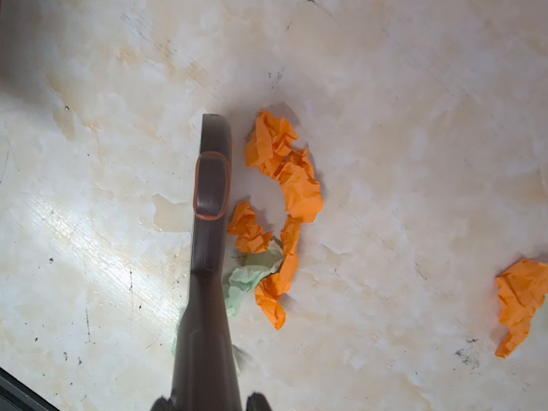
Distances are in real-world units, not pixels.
Input: Say how far point (16, 233) is from point (307, 34).
Output: Somewhere around 29 centimetres.
Input: How far does point (193, 8) lie from the point of view of this shot?
Output: That's 26 centimetres.
Input: From this vantage point, how far off is point (314, 405)?
Output: The depth is 33 centimetres.
Input: distance from point (193, 8) to point (189, 230)?
Output: Approximately 17 centimetres.
